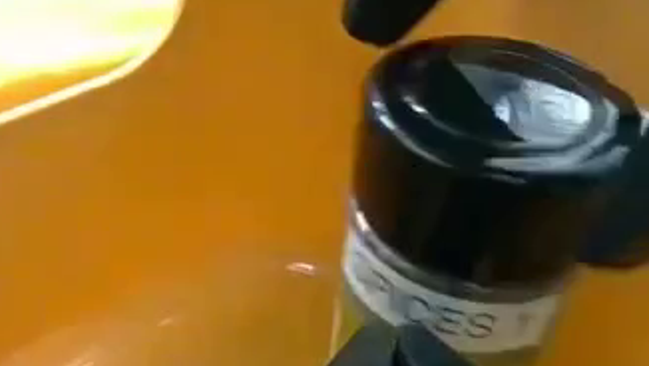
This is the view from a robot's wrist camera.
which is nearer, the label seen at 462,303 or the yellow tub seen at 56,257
The label
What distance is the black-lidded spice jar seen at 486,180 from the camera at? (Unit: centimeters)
Around 9.0 cm
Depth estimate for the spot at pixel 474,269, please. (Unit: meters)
Around 0.098 m
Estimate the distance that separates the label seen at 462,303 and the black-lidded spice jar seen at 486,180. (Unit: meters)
Around 0.023 m
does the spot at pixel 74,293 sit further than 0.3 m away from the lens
No
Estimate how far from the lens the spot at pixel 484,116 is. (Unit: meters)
Around 0.099 m
